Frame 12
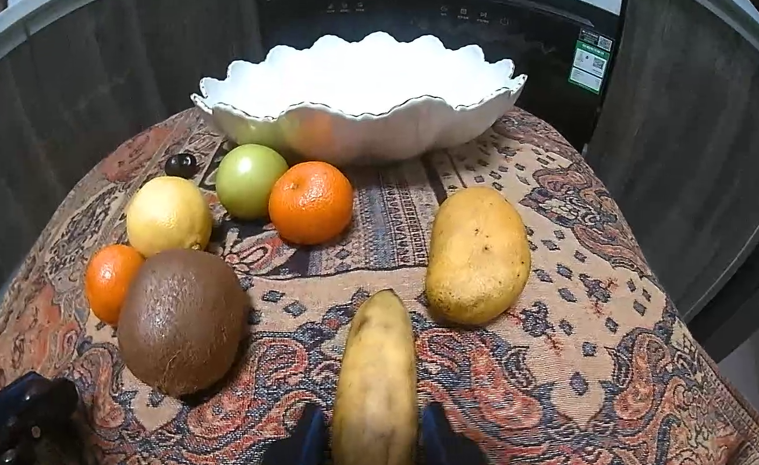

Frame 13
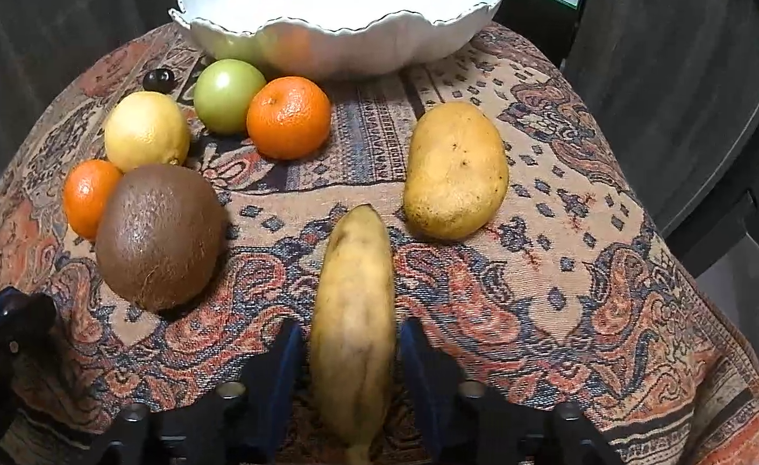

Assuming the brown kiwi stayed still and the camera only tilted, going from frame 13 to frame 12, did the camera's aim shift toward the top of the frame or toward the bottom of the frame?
toward the top of the frame
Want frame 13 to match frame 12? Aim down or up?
up
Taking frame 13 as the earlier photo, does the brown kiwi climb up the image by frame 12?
no
